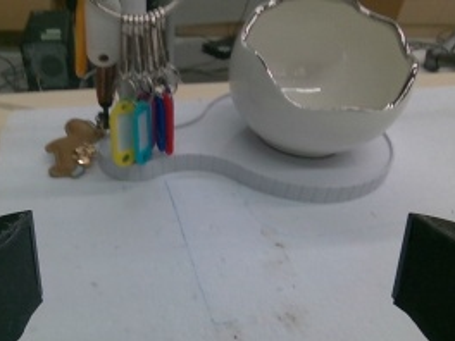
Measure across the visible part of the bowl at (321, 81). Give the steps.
Actual span ~ 12.7 cm
Edges: (230, 78), (414, 78)
Span in the image = 414 - 230 = 184 px
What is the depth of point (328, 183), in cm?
28.1
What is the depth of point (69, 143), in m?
0.302
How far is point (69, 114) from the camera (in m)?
0.365
